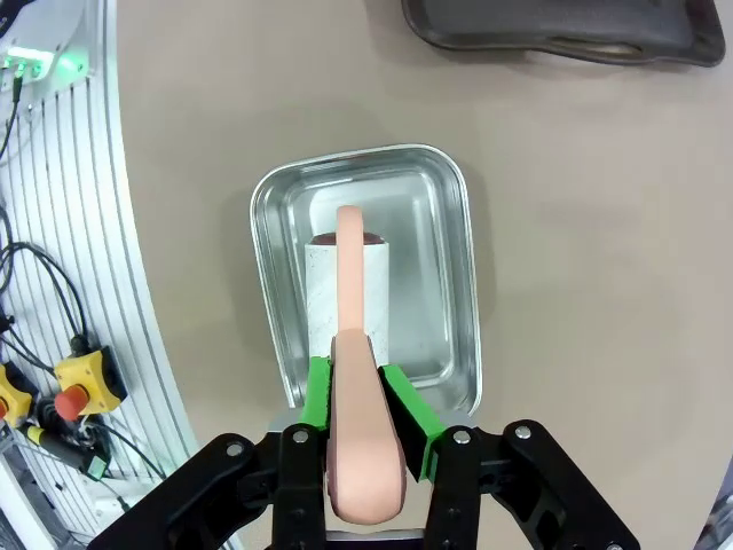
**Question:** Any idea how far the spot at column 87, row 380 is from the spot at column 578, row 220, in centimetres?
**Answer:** Straight line: 56.9cm.

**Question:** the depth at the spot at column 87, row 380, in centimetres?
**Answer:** It's roughly 43.4cm from the lens.

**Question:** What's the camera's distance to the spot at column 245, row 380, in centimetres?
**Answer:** Close to 32.2cm.

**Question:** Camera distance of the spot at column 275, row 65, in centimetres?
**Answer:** Close to 26.7cm.

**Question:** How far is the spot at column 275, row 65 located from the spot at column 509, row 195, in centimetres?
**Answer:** It comes to 19.4cm.

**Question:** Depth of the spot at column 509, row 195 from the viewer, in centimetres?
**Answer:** I'd say 28.3cm.

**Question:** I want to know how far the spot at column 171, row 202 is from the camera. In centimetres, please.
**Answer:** The camera is 29.1cm from the spot at column 171, row 202.

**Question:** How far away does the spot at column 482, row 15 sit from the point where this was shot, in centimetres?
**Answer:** Approximately 24.8cm.

